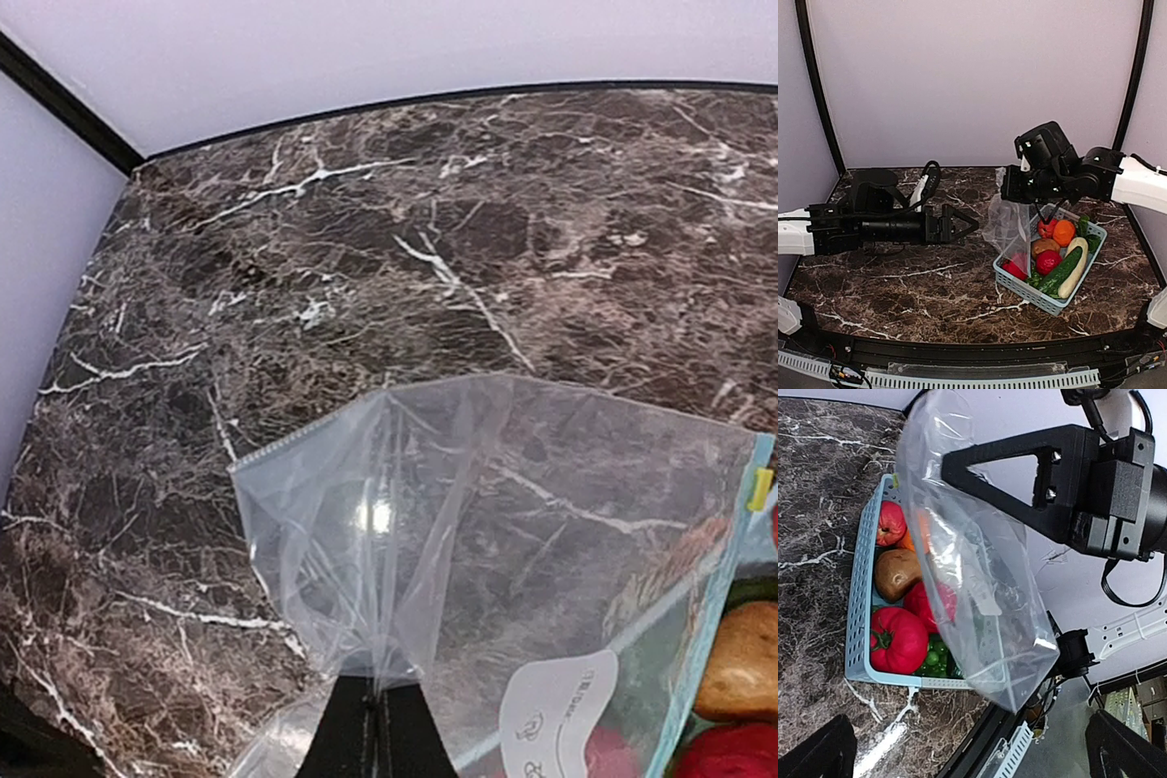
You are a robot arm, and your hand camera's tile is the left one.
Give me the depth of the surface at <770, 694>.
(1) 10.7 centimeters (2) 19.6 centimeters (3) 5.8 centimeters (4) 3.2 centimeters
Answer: (2)
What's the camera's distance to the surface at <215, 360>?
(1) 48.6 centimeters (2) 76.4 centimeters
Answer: (1)
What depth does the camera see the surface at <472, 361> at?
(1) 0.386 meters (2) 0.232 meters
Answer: (1)
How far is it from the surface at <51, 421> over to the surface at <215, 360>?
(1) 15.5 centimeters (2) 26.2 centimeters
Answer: (2)
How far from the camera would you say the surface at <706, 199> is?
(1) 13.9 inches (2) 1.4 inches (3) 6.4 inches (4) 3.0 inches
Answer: (1)
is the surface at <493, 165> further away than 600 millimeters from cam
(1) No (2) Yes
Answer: (1)
